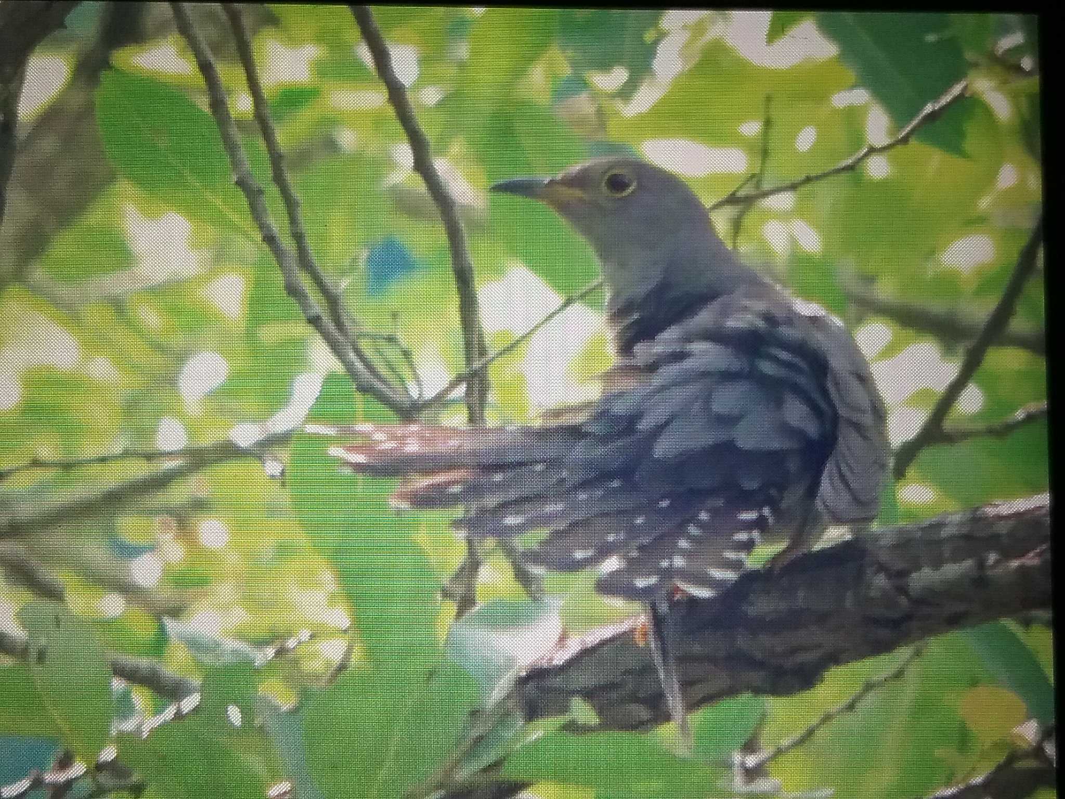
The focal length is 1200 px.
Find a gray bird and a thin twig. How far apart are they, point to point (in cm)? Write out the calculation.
Gray bird: pixel (663, 417), depth ≈ 41.9 cm
Thin twig: pixel (974, 352), depth ≈ 43.7 cm
Difference across the image ≈ 11.7 cm
Depth difference = 43.7 − 41.9 = 1.8 cm
Straight-line distance = √(difference across the image² + depth difference²) = √(11.7² + 1.8²) = 11.8 cm
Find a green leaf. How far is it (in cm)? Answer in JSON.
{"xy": [366, 541], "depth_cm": 42.2}
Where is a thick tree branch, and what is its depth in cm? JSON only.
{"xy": [813, 614], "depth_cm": 41.9}
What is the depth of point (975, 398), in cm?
43.5
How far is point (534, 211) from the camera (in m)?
0.43
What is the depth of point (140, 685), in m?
0.42
